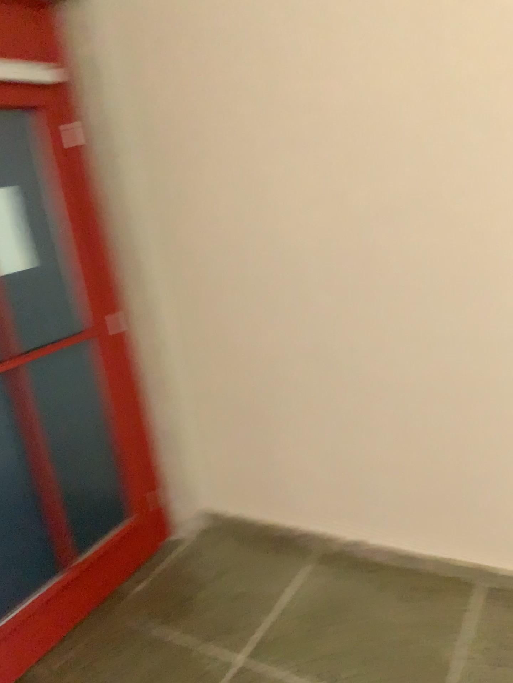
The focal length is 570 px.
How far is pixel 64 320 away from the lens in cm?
229

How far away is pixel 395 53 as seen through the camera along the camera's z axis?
5.91 feet

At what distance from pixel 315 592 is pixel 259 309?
3.78ft

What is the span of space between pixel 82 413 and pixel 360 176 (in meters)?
1.46

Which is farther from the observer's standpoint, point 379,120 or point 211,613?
point 211,613

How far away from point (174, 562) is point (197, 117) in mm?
1924

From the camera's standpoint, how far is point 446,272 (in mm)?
1924

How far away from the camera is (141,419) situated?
2629 millimetres

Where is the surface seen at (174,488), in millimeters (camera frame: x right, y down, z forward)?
(-402, 761, 2812)

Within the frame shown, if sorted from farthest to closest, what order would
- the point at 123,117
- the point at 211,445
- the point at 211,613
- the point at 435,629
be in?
the point at 211,445 > the point at 123,117 > the point at 211,613 > the point at 435,629

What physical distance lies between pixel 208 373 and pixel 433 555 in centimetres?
120

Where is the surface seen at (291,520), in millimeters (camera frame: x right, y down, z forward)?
(163, 847, 2592)

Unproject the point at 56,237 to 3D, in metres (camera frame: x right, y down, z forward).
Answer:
(-0.78, -0.38, 2.24)

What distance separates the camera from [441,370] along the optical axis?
204cm

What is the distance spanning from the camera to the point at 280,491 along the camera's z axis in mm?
2580

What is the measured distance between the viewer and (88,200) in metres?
2.38

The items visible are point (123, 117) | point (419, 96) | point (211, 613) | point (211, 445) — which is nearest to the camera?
point (419, 96)

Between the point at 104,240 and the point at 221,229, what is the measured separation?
1.70 ft

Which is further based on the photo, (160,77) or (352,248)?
(160,77)

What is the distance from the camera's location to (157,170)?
7.91 ft

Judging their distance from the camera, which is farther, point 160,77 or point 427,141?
point 160,77

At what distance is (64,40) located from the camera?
2.28 m

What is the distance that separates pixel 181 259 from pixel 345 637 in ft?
5.28
